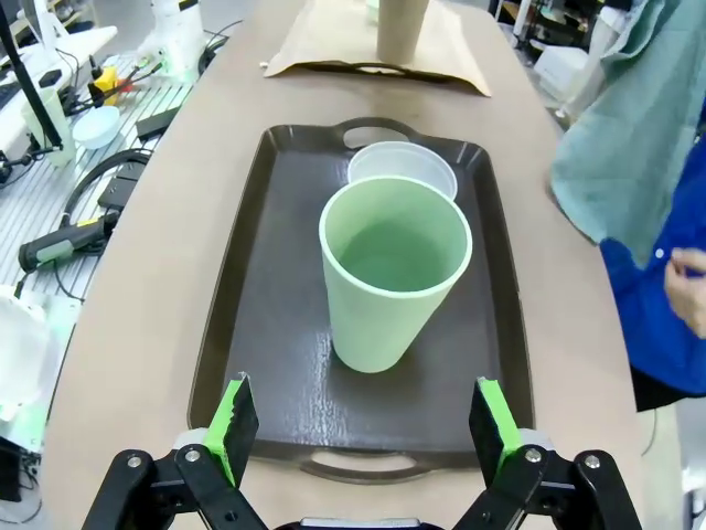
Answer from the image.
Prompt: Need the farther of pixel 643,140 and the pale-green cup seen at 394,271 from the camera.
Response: pixel 643,140

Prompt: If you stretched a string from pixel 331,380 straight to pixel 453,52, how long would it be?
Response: about 0.635 metres

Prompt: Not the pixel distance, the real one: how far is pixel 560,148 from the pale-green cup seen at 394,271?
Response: about 0.319 metres

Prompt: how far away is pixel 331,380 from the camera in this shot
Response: about 0.337 metres

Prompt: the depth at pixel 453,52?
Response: about 0.659 metres

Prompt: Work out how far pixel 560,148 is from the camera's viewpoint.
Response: about 0.454 metres

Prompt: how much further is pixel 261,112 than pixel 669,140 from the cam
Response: about 0.203 metres

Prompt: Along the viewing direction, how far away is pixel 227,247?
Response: about 0.371 metres

